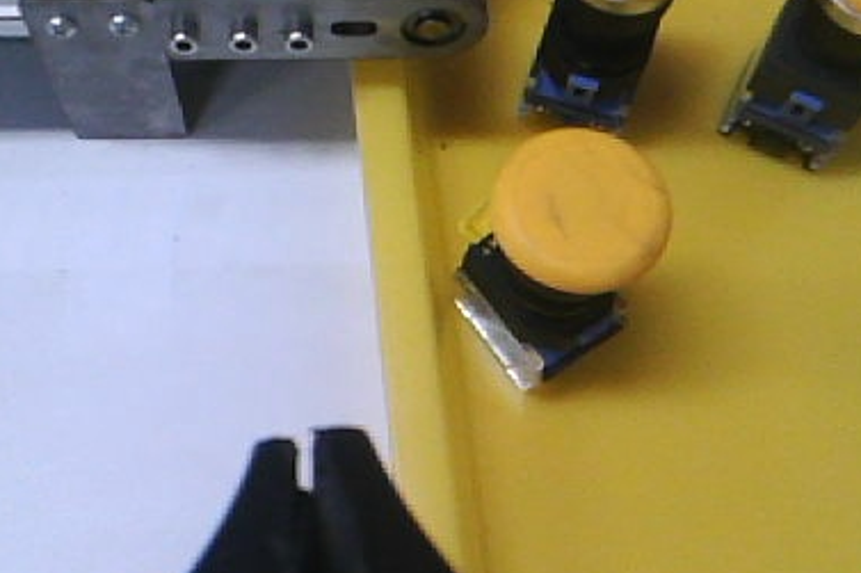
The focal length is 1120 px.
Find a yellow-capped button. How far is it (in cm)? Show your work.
Position in the image: (578, 202)
Edge pixels: (492, 211), (670, 211)
Apparent size = 670 - 492 = 178 px
Actual size ≈ 3.7 cm
Depth = focal length × actual size / apparent size = 1120 × 3.7 / 178 = 23.3 cm
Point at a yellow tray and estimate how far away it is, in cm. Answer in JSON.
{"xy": [757, 526], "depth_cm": 28.1}
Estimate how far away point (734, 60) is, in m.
0.339
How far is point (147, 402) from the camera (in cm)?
30.1
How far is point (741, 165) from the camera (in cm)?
32.4
